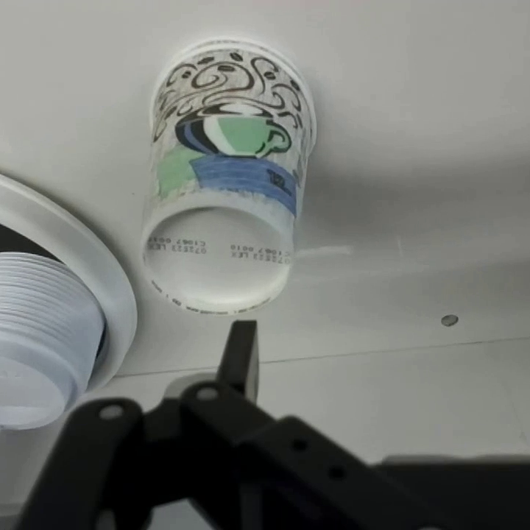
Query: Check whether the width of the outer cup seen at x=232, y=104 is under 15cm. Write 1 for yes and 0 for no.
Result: 1
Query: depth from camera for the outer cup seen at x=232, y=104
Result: Approx. 9in
